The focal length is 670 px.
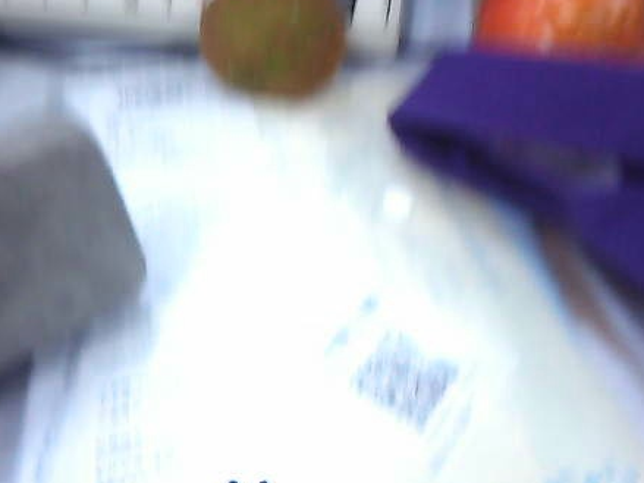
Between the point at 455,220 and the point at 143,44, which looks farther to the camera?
the point at 143,44

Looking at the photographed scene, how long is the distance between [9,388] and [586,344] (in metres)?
0.19

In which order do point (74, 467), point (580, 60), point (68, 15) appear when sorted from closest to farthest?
point (74, 467), point (580, 60), point (68, 15)

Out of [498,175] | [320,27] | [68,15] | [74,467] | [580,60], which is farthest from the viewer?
[68,15]

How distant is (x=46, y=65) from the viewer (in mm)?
369

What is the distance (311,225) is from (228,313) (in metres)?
0.05

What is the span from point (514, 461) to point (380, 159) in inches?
5.70

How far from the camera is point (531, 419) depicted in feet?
0.66

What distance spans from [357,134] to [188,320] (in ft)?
0.42

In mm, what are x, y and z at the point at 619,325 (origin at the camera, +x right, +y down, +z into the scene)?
(100, 28, 227)

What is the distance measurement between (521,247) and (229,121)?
146 mm

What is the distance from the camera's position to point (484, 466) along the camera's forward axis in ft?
0.62

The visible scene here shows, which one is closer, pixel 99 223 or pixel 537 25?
pixel 99 223

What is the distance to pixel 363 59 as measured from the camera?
36.2cm

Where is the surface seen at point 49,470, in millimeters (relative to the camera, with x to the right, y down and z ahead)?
(-77, 65, 189)

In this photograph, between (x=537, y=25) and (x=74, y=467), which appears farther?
(x=537, y=25)

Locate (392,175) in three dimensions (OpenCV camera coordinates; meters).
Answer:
(0.030, -0.028, 0.284)

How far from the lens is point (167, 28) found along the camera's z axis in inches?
14.35

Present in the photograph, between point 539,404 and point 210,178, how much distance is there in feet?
0.52

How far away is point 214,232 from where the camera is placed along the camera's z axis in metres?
0.26

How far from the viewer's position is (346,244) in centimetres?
25.2

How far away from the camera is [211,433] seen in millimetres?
195

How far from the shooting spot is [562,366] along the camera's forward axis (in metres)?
0.21
